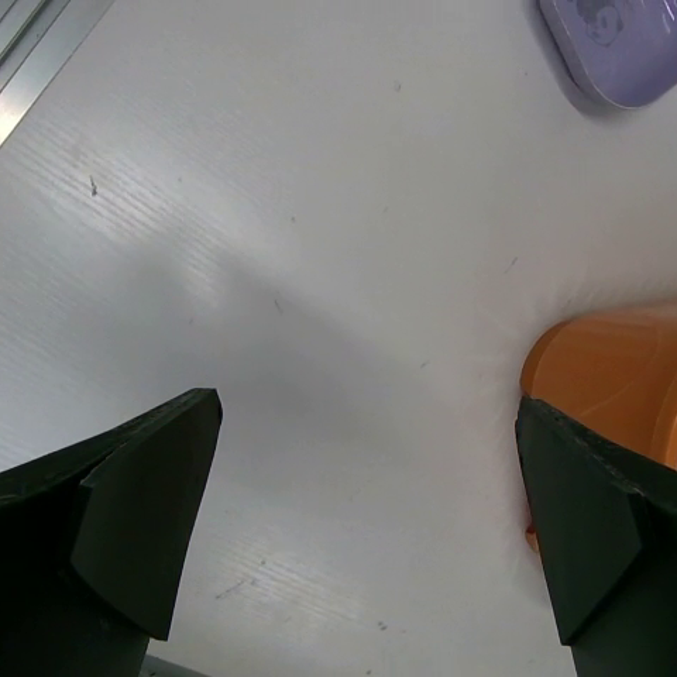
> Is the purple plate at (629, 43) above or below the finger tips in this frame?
Above.
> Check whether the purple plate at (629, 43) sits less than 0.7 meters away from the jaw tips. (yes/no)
Yes.
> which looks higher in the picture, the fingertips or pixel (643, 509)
The fingertips.
